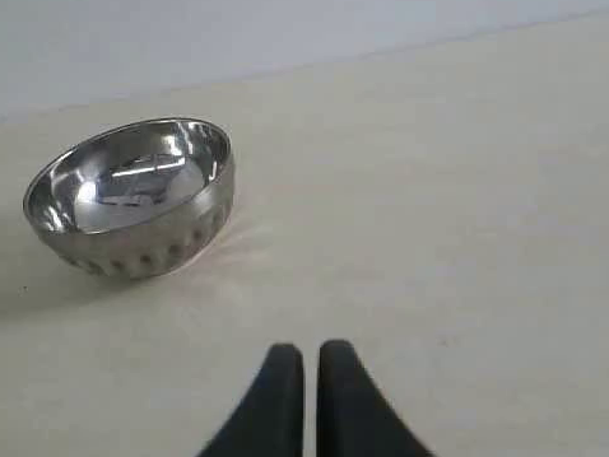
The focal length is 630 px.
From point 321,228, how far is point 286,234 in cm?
2.5

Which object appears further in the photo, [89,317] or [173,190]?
[173,190]

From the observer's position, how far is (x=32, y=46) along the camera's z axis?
643 mm

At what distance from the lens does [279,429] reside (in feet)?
0.28

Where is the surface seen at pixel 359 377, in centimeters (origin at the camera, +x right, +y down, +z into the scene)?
(0.9, 2.4, 10.1)

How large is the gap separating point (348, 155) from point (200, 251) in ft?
0.48

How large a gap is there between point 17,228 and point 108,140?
114mm

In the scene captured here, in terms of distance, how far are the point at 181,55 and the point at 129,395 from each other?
1.328 feet

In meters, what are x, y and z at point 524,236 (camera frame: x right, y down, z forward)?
(0.137, 0.005, 0.392)

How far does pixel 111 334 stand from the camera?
0.39 metres

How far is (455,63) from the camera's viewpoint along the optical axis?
23.66 inches

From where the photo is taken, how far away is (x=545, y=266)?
368 mm

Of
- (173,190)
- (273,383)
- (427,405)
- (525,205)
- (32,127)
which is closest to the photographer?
(273,383)

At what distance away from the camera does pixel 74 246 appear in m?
0.38

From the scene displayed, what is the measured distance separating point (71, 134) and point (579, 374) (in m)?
0.51

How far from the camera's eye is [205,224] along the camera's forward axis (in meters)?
0.40

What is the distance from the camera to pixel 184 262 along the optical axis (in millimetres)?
422

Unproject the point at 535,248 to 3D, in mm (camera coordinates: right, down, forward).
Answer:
(140, 12, 381)

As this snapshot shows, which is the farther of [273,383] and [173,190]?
[173,190]

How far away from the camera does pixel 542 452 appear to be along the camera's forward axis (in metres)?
0.28

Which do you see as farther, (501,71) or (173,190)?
(501,71)

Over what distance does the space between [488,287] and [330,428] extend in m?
0.29

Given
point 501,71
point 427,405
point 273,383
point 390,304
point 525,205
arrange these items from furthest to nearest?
point 501,71, point 525,205, point 390,304, point 427,405, point 273,383
